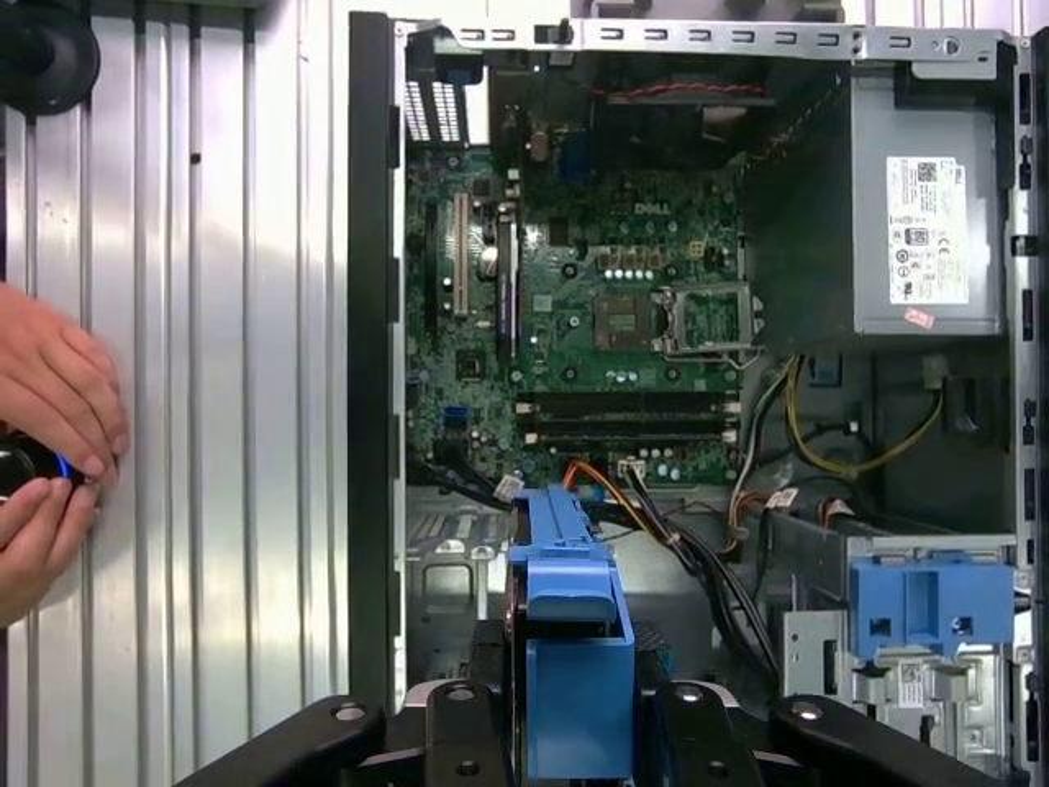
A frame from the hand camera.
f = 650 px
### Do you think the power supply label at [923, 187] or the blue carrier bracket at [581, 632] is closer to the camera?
The blue carrier bracket

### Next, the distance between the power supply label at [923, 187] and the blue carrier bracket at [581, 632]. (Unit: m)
~0.332 m

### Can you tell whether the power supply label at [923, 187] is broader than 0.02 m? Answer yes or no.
Yes

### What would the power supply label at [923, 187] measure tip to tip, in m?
~0.078 m

